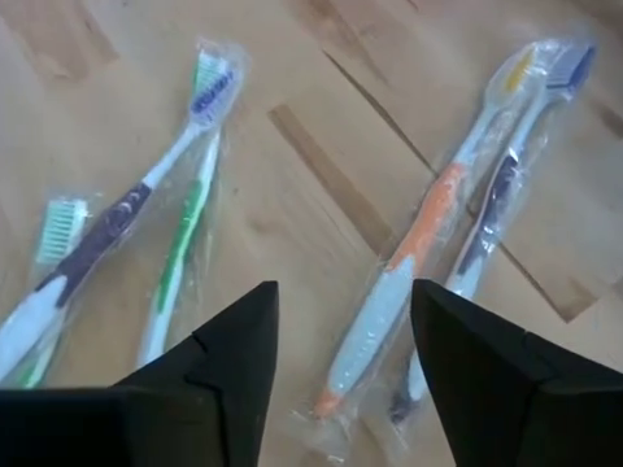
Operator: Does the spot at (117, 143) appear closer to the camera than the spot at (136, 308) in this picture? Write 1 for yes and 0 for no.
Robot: 0
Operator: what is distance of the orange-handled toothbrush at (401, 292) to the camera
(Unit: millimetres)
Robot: 169
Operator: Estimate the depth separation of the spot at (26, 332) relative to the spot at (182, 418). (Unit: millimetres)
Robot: 126
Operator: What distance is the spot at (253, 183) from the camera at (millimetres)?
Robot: 196
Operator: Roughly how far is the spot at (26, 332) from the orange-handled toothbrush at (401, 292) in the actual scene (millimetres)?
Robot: 154
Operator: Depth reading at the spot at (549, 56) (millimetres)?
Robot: 201
